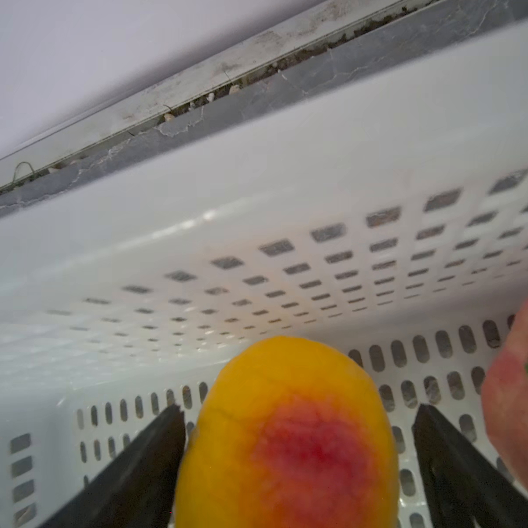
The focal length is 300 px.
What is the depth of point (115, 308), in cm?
6.9
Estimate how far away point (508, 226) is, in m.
0.066
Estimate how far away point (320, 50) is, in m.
0.159
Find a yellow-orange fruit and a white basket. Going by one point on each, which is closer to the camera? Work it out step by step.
Yellow-orange fruit: at (290, 459), depth ≈ 7.6 cm
White basket: at (369, 221), depth ≈ 5.3 cm
Comparison: 5.3 < 7.6
Closer to the camera: white basket
